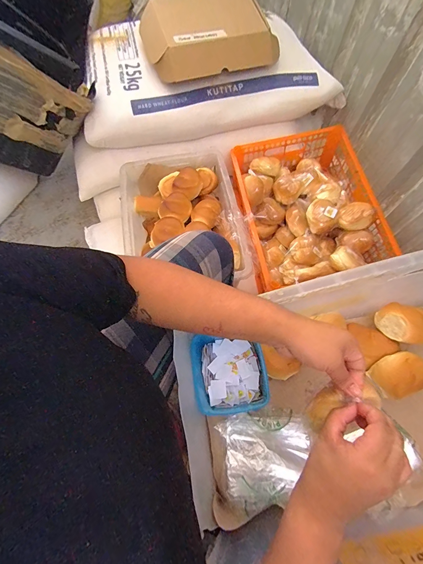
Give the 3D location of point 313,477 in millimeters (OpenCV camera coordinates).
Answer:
(98, 189, 263)

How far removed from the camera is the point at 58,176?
105.4 cm

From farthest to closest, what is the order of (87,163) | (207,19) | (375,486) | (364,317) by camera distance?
(87,163)
(207,19)
(364,317)
(375,486)

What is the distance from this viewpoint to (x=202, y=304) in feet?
0.952

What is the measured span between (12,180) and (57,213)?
166mm

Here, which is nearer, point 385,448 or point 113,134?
point 385,448

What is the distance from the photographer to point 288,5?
95.4 centimetres

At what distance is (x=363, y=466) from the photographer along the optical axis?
23.9 centimetres

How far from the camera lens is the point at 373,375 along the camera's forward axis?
0.430m

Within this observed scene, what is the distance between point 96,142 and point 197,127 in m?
0.281

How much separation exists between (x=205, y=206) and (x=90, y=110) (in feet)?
1.229

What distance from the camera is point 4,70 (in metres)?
0.558

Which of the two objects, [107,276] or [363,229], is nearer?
[107,276]

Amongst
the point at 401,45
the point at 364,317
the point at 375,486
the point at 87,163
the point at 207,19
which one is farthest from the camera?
the point at 87,163

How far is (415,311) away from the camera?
1.444ft

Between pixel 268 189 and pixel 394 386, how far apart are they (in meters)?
0.567

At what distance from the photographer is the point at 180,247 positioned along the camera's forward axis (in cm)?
44.6

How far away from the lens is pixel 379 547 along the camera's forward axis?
1.044 feet

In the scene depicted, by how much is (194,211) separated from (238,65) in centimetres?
39.3

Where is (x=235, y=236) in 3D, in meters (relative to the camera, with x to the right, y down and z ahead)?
(0.054, -0.103, 0.617)

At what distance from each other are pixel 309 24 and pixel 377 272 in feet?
3.233

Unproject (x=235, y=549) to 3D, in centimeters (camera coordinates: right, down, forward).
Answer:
(3.0, 33.5, 34.2)

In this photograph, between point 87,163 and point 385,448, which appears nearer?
point 385,448
